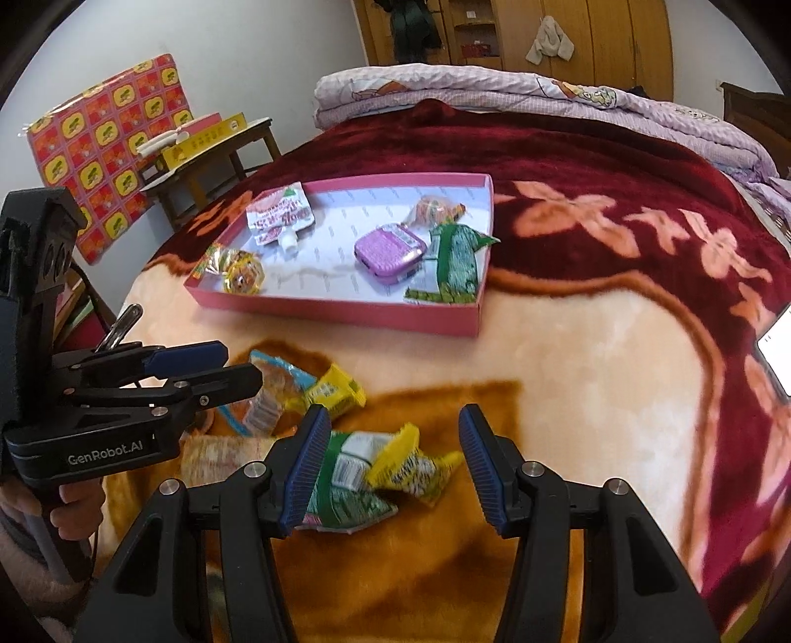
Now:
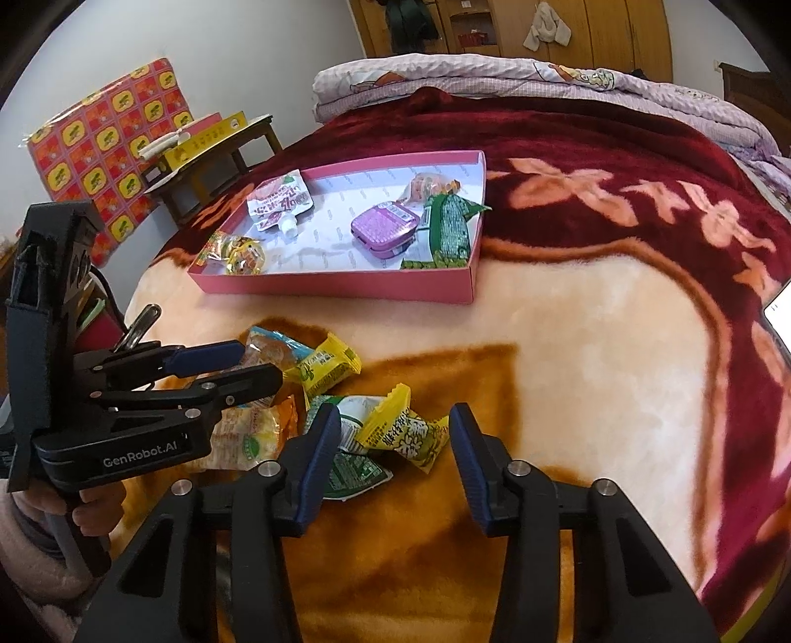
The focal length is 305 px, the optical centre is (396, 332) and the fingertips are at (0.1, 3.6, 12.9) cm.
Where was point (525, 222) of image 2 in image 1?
[530, 252]
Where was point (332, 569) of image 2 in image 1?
[338, 596]
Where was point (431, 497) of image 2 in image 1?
[436, 527]
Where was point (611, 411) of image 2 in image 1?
[608, 446]
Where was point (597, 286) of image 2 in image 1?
[600, 321]
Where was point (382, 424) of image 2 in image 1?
[391, 464]
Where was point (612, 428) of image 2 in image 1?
[609, 462]
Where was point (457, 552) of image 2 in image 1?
[460, 580]
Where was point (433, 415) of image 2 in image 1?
[439, 452]
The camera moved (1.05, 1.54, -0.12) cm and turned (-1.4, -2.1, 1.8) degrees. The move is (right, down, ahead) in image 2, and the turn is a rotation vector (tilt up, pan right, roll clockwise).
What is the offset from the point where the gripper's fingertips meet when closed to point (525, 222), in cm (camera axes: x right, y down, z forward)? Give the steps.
Match in image 1: (530, 252)
Lens distortion: too large to triangulate
Estimated depth ~ 22.6 cm
Right of the camera ~ 10.7 cm
Down from the camera ~ -9.2 cm
From the fingertips = (right, down, depth) - fingertips = (10.7, -9.2, 22.6) - (0.1, 3.6, 12.9) = (10.6, -12.8, 9.7) cm
Would closing now pinch that exact spot? no
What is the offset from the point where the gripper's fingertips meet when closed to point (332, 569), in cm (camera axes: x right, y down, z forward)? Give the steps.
Match in image 1: (338, 596)
Lens distortion: large, but it mostly cancels out here
With the camera's turn undone = (338, 596) rotated by (1.4, 2.1, -1.8) degrees = (359, 583)
Shift in x = 359 - 332 = 27 px
Pixels from centre = 359 - 396 = -37 px
Depth = (focal length * move right - pixels from centre * move ahead) / shift = (305 * 1.05 - (-37) * (-0.12)) / 27 = (320.25 - 4.44) / 27 = 315.81 / 27 = 11.7 cm
Right of the camera ~ -3.2 cm
Down from the camera ~ 11.9 cm
From the fingertips = (right, down, depth) - fingertips = (-3.2, 11.9, 11.7) - (0.1, 3.6, 12.9) = (-3.3, 8.3, -1.2) cm
Would closing now pinch that exact spot? no
